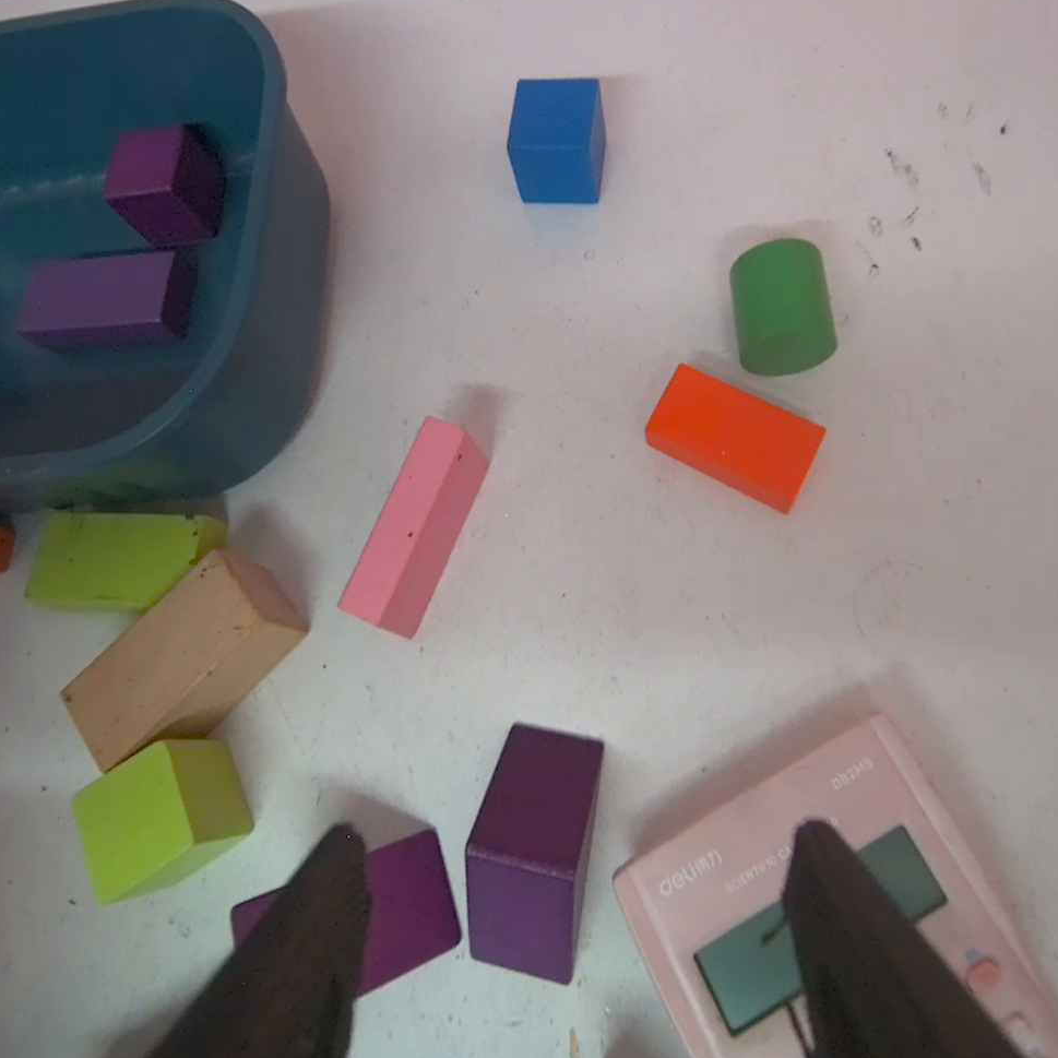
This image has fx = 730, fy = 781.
The vector from the storage bin @ (x=264, y=339) to the pink calculator @ (x=899, y=781) has a length of 215 millimeters.
Side to side, the width of the pink bar @ (x=417, y=525) is about 26 millimeters.
In camera coordinates, the pink bar @ (x=417, y=525) has a depth of 221 millimeters.
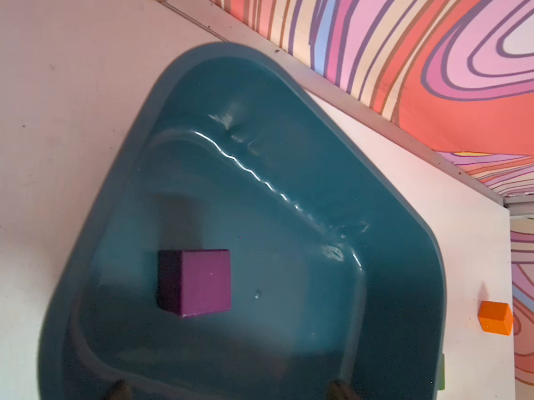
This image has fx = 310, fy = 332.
Side to side, the width of the small dark-purple wooden cube @ (x=201, y=281) is about 38 millimeters.
In camera coordinates, the small dark-purple wooden cube @ (x=201, y=281) has a depth of 153 millimeters.
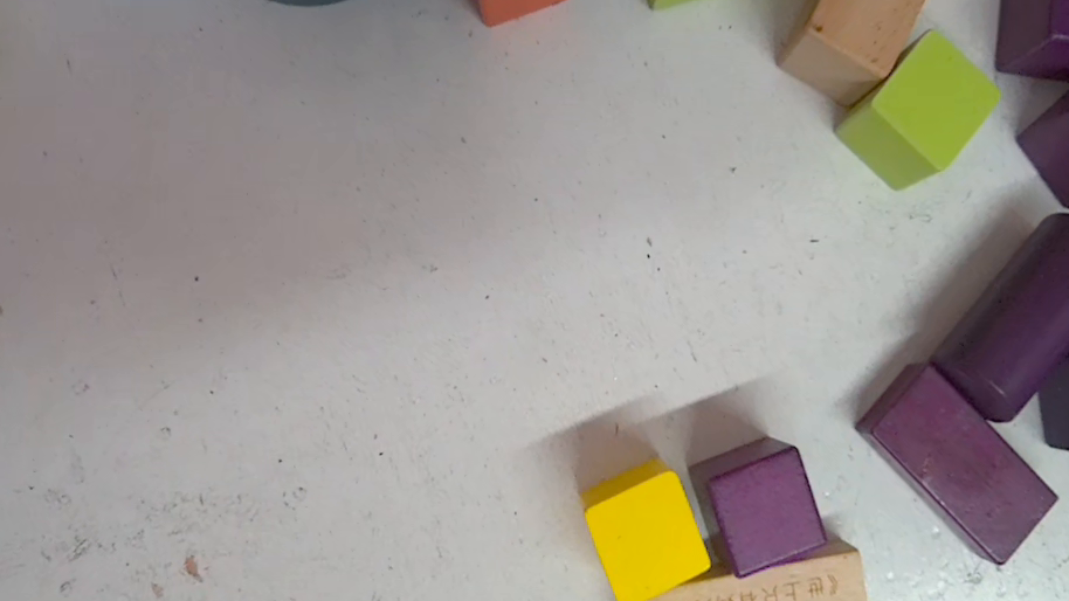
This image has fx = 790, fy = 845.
Side to side, the width of the purple cube @ (x=766, y=509) is about 30 millimeters.
In camera coordinates, the purple cube @ (x=766, y=509) has a depth of 227 millimeters.
